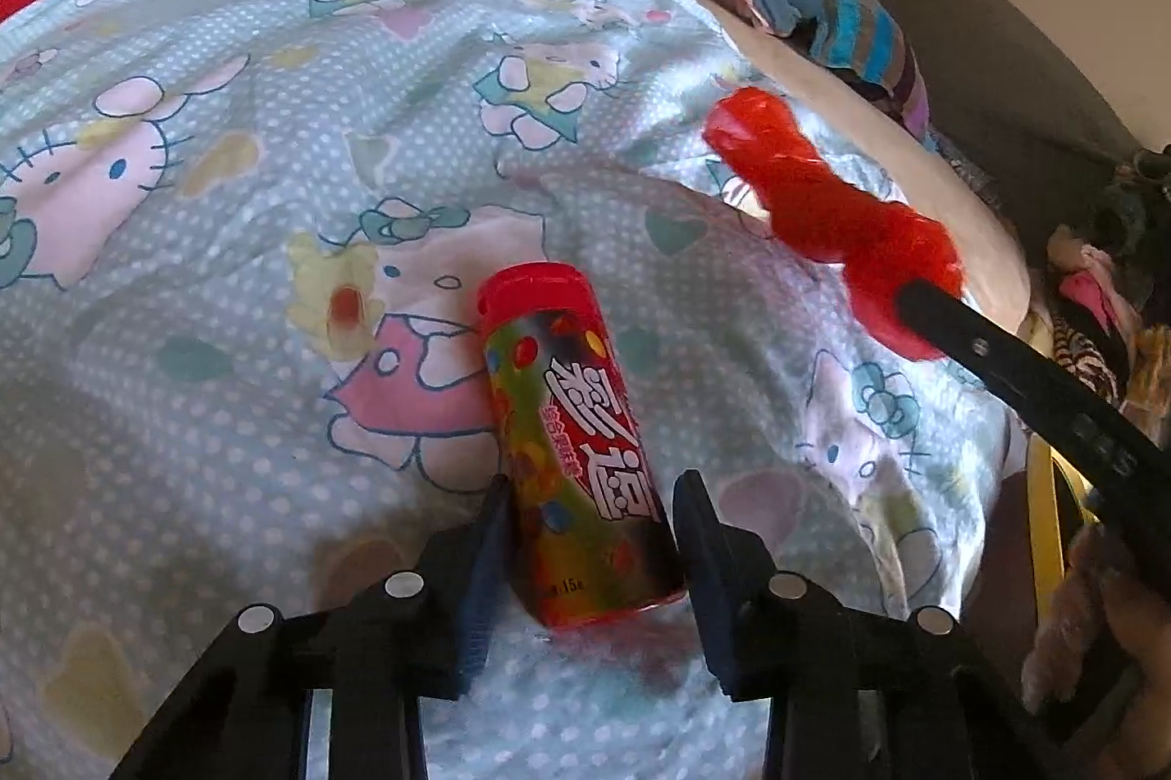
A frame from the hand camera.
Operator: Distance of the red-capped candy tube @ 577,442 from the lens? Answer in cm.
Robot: 10.7 cm.
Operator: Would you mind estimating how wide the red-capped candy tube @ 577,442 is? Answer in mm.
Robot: My estimate is 31 mm.
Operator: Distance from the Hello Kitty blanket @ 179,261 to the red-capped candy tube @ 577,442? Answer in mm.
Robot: That's roughly 124 mm.
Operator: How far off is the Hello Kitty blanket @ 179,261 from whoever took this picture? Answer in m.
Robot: Maybe 0.108 m.
